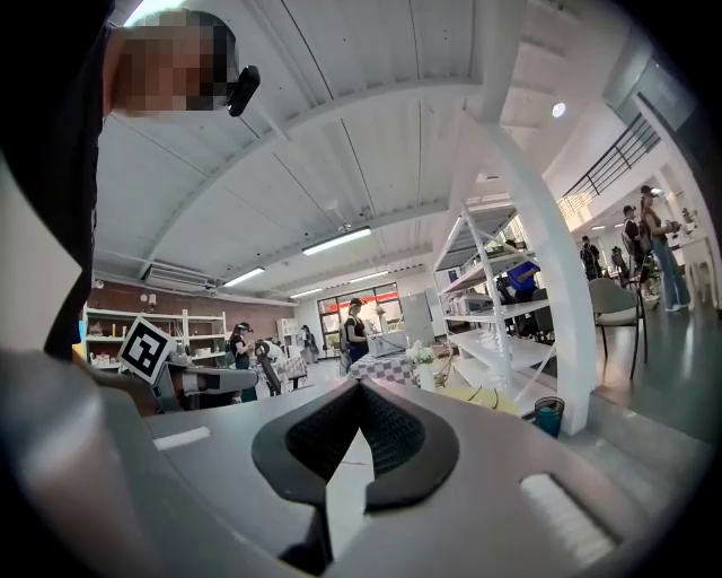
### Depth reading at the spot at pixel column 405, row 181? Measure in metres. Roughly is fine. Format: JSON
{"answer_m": 2.0}

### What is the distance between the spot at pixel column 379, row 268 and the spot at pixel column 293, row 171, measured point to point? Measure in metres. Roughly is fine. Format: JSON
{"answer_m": 3.4}

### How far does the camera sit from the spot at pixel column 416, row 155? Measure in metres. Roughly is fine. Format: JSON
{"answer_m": 1.6}

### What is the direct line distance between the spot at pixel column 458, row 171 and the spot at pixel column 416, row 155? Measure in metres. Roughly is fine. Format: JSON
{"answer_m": 0.6}

